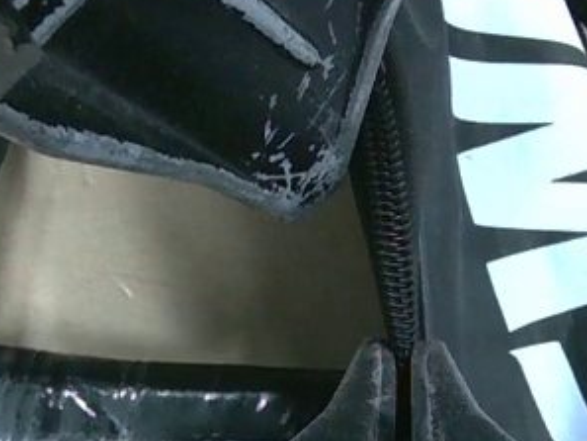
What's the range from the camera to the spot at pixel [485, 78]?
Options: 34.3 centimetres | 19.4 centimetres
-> 19.4 centimetres
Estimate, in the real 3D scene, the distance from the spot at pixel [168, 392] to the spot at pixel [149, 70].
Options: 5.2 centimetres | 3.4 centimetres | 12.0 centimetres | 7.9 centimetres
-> 12.0 centimetres
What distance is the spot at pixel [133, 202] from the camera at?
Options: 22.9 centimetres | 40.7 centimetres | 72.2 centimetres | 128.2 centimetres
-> 22.9 centimetres
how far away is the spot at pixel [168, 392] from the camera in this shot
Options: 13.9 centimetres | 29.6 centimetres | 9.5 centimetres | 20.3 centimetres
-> 20.3 centimetres
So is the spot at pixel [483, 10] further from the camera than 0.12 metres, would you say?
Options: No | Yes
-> Yes
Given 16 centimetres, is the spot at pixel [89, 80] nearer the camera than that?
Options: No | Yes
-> Yes
